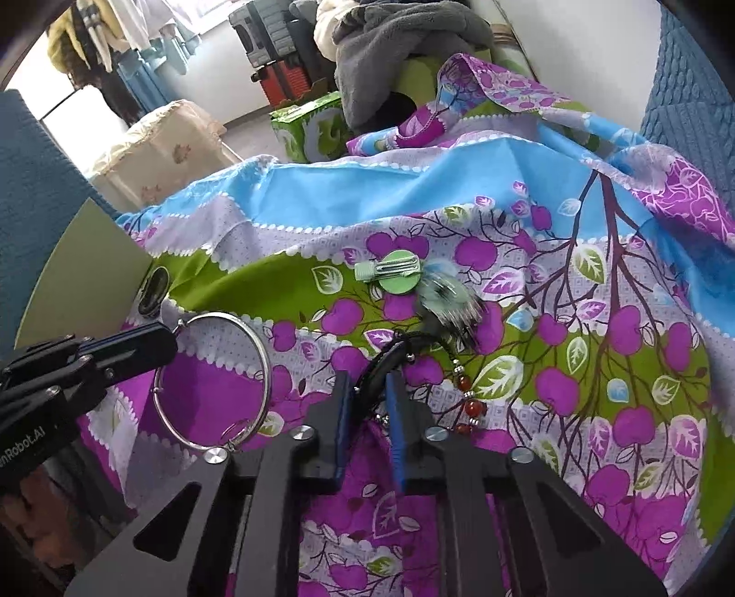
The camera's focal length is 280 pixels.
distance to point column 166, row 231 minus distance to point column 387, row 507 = 15.5 centimetres
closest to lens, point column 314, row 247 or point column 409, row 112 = point column 314, row 247
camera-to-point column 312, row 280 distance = 16.0 centimetres
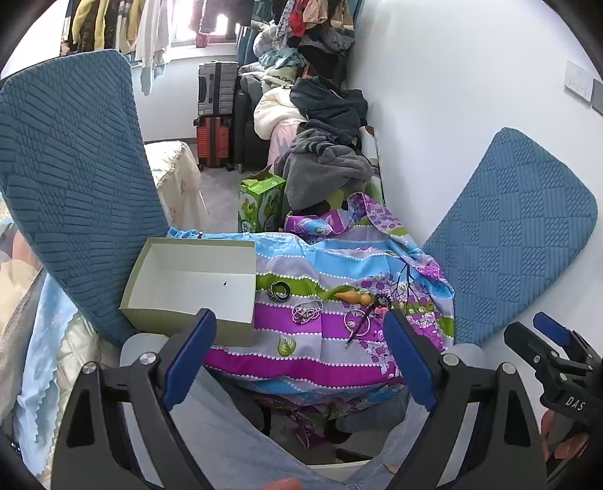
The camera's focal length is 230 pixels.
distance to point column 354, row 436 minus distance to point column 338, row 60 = -54.1 centimetres
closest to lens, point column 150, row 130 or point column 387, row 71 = point column 387, row 71
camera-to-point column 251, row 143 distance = 143.0 centimetres
